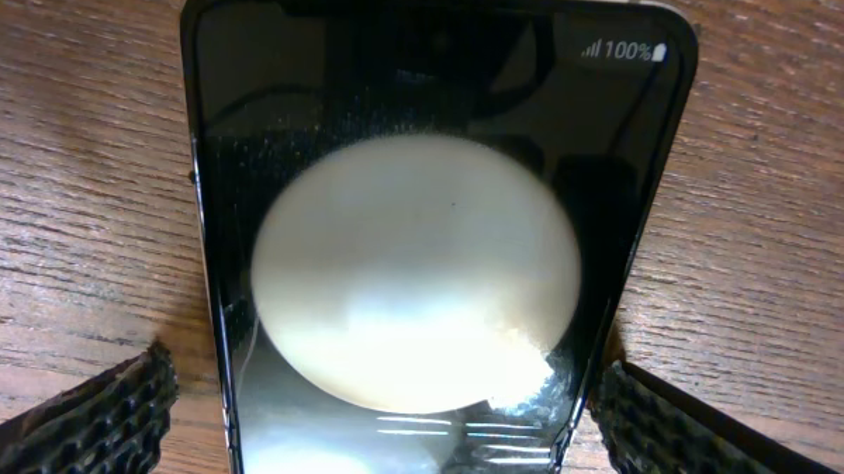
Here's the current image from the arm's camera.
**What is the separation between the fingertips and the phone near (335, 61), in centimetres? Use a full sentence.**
Distance from the claw tips to the phone near (335, 61) is estimated at 6.4 cm.

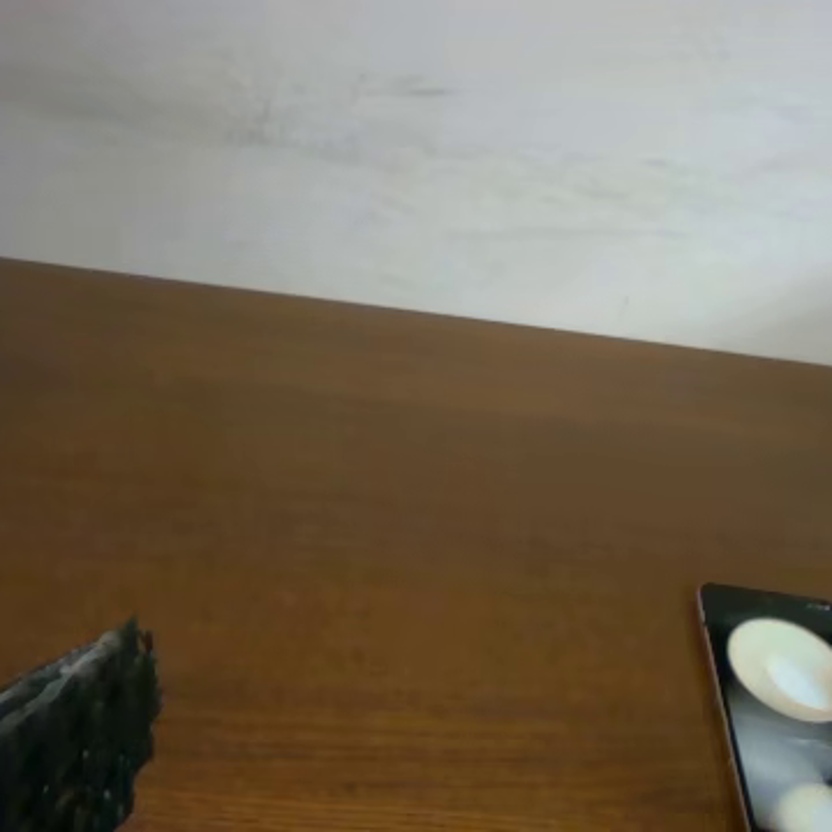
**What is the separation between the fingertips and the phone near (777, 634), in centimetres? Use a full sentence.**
Distance from the claw tips to the phone near (777, 634) is estimated at 28.4 cm.

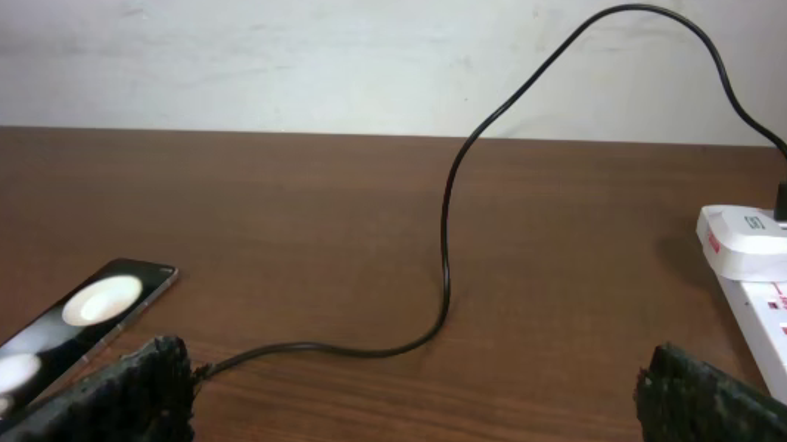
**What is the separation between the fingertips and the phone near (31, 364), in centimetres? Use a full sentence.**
Distance from the claw tips to the phone near (31, 364) is estimated at 35.9 cm.

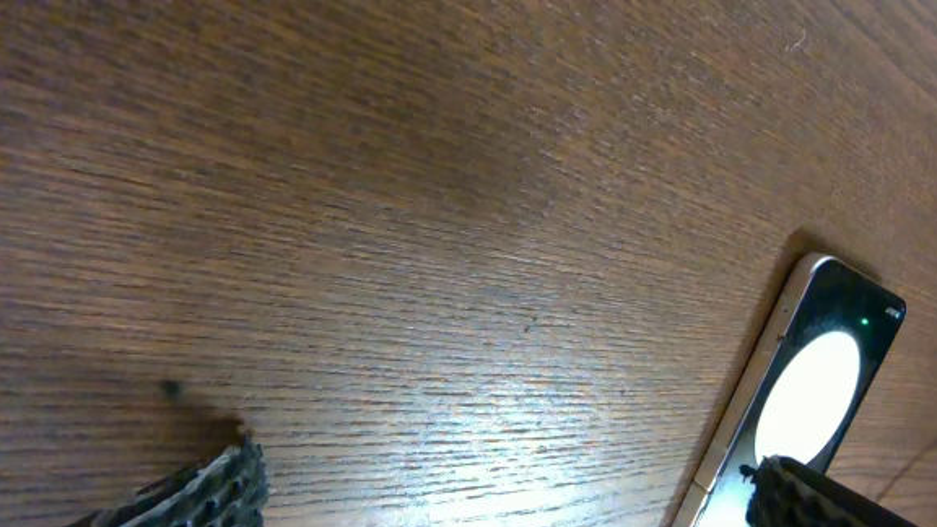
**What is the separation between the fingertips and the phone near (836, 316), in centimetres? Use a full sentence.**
Distance from the claw tips to the phone near (836, 316) is estimated at 13.1 cm.

